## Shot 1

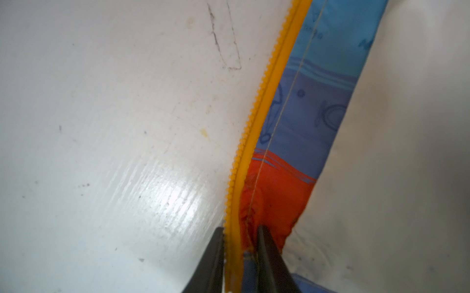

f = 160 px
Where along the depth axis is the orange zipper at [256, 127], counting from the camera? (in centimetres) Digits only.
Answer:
9.2
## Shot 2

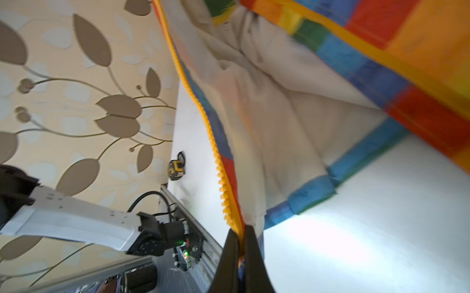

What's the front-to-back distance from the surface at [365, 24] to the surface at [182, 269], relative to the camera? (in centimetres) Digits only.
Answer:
31.6
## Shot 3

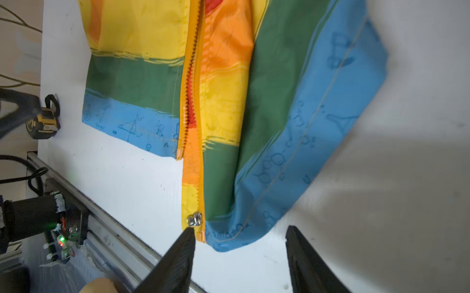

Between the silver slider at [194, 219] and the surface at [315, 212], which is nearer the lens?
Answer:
surface at [315, 212]
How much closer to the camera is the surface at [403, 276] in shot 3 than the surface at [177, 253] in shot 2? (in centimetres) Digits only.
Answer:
41.8
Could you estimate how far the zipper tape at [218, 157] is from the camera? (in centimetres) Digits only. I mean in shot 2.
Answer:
10.0
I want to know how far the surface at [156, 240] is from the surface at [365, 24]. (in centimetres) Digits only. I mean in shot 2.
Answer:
52.6
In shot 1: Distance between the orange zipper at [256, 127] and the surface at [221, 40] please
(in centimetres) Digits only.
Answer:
5.3
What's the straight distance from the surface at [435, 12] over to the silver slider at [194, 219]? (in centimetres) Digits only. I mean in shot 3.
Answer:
21.5
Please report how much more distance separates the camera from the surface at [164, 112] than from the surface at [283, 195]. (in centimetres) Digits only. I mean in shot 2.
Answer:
45.8
